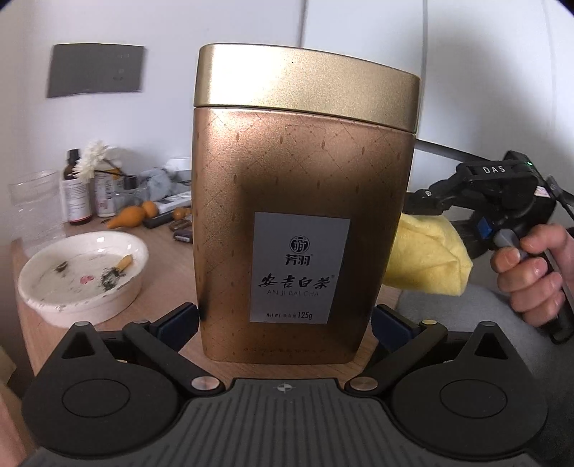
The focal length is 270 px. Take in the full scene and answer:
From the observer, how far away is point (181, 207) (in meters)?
0.37

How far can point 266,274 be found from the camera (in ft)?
0.36

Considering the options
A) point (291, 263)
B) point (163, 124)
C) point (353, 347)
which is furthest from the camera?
point (163, 124)

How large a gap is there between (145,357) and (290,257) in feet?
0.22

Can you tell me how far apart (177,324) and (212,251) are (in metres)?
0.03

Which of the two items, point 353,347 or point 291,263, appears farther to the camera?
point 353,347

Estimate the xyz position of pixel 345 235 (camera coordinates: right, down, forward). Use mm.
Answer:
(23, -3, 105)

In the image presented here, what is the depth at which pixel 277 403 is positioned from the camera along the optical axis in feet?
0.17

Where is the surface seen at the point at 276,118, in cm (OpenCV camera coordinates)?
(-0.5, -4.4, 8.7)

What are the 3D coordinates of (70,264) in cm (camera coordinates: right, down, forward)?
(-22.3, 2.2, 20.0)

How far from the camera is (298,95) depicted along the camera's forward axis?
3.29 inches

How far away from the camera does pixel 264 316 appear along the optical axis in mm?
116

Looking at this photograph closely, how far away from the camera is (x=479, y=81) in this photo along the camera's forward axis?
48.4 centimetres

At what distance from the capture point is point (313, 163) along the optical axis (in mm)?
94

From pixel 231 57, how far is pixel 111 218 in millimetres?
373

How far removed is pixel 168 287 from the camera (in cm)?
21.9

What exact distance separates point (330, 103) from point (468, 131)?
71.0cm

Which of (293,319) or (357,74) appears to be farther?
(293,319)

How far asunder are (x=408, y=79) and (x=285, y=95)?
50 mm

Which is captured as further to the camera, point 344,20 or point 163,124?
point 344,20

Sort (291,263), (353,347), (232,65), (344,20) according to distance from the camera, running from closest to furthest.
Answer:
1. (232,65)
2. (291,263)
3. (353,347)
4. (344,20)

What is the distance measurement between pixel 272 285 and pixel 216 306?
28 mm

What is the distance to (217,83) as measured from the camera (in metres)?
0.08
